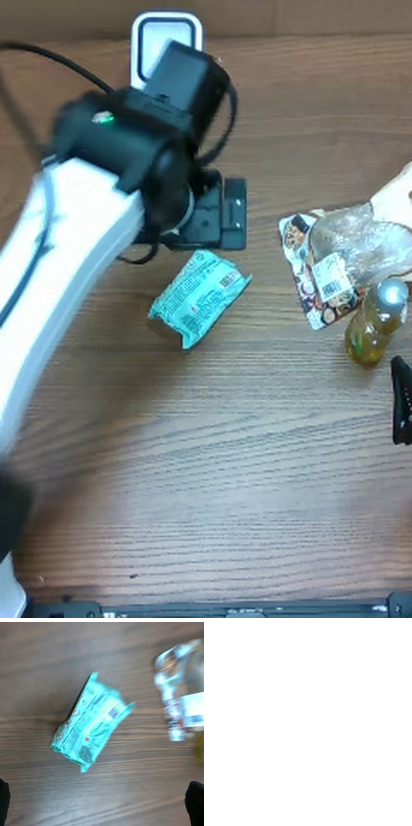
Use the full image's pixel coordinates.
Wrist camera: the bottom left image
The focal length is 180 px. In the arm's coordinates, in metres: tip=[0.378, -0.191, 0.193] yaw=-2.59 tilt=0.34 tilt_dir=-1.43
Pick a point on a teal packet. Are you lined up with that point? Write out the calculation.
Teal packet: pixel (90, 727)
Spot straight below the gripper: (78, 731)
Offset right in the image ≈ 0.018 m
Offset up in the image ≈ 0.006 m
Image right, in the arm's axes = (cos(yaw), sin(yaw)) = (cos(-2.59), sin(-2.59)) = (-0.852, -0.524)
Image up, in the arm's axes = (-sin(yaw), cos(yaw)) = (0.524, -0.852)
Move = offset right × image right + offset up × image up = 0.018 × (-0.852, -0.524) + 0.006 × (0.524, -0.852) = (-0.012, -0.015) m
New position = tip + move = (0.378, -0.191) + (-0.012, -0.015) = (0.366, -0.206) m
Length of the move = √((-0.012)² + (-0.015)²) = 0.019 m
Lined up (within 0.02 m)? 0.019 < 0.02, so yes
